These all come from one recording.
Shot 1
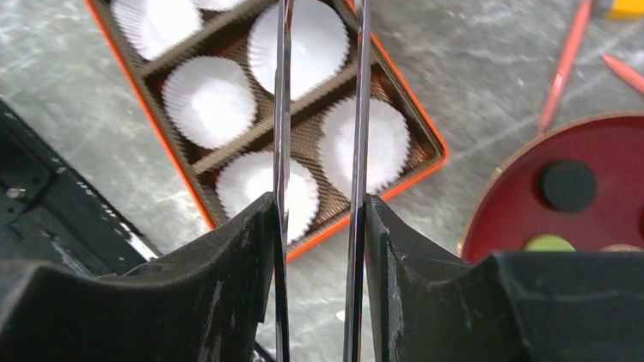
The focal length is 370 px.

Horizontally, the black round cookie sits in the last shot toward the right.
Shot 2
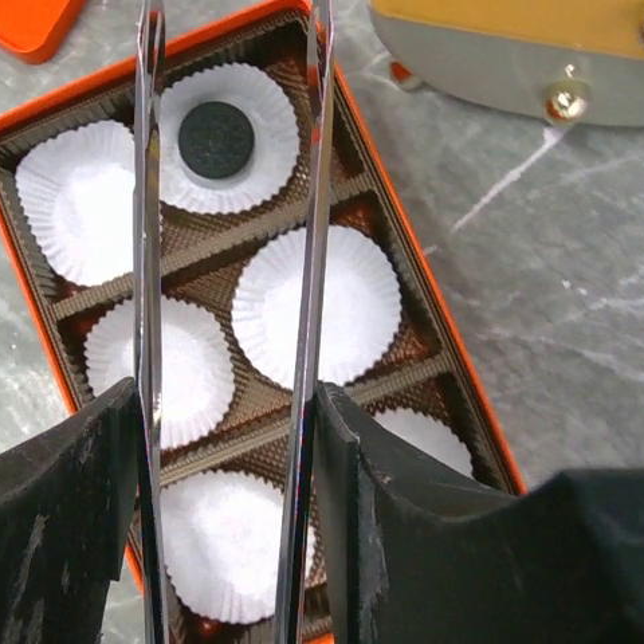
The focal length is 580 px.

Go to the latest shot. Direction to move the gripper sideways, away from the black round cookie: right.
